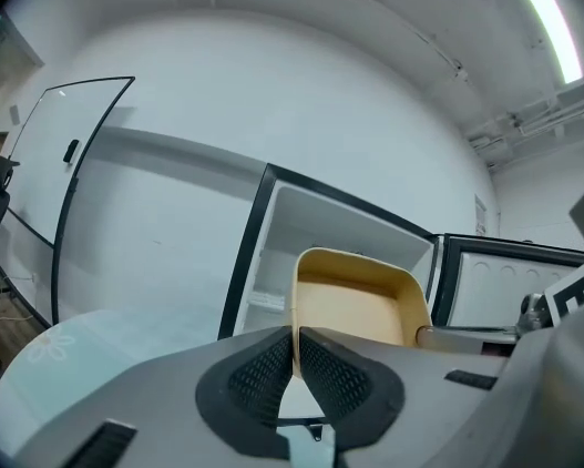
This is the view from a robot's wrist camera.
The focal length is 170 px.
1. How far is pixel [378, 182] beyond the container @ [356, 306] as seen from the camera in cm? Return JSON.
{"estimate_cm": 71.3}
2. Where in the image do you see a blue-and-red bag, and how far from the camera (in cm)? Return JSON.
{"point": null, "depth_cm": null}
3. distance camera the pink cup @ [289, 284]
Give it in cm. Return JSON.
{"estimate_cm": null}
